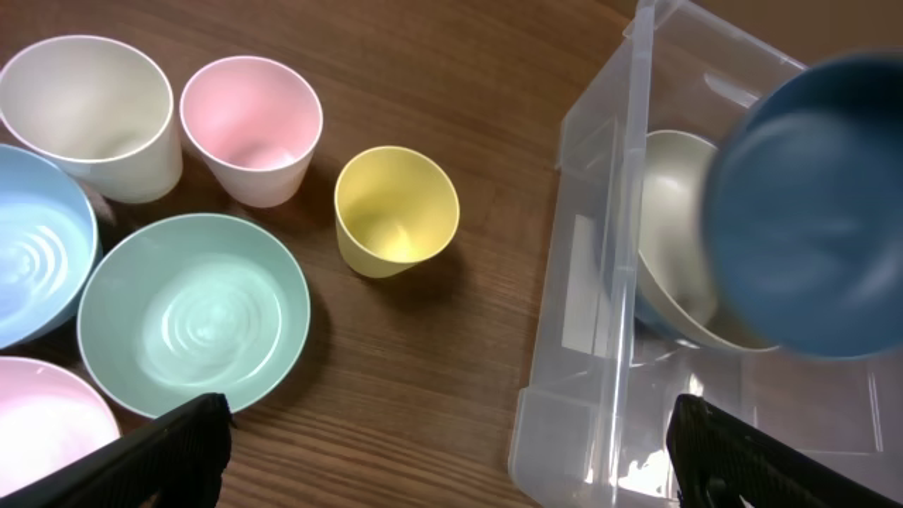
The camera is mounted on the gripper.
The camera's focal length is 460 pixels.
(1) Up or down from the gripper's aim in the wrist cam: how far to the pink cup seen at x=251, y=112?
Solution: 0.023 meters up relative to the gripper axis.
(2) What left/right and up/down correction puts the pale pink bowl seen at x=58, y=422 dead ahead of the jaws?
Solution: Slide 0.225 meters left and 0.128 meters down.
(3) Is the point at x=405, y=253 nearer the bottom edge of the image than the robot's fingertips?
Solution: No.
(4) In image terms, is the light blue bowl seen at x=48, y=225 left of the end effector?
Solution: Yes.
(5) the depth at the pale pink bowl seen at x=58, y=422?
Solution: Around 0.260 meters.
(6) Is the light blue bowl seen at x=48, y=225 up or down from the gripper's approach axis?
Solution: Go down.
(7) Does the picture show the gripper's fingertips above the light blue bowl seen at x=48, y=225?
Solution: No.
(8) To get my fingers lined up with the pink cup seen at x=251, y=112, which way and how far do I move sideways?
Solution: 0.136 meters left, roughly.
